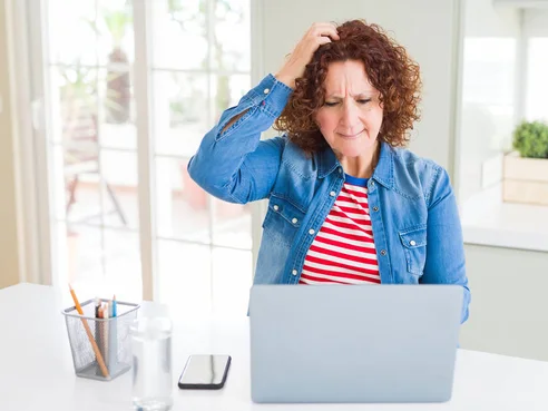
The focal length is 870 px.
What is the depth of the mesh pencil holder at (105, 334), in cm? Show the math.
Opposite edges: (102, 298), (102, 380)
True size across the view ≈ 15.2 cm
Size in the image = 380 - 298 = 82 px
Distance = focal length × true size / size in the image = 870 × 15.2 / 82 = 161.3 cm
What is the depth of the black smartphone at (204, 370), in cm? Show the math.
Opposite edges: (181, 372), (228, 372)
True size across the view ≈ 8.6 cm
Size in the image = 228 - 181 = 47 px
Distance = focal length × true size / size in the image = 870 × 8.6 / 47 = 159.2 cm
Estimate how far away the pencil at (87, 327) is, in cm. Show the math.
Opposite edges: (69, 285), (107, 378)
True size across the view ≈ 18.4 cm
Size in the image = √((107 - 69)² + (378 - 285)²) = 100 px
Distance = focal length × true size / size in the image = 870 × 18.4 / 100 = 160.1 cm
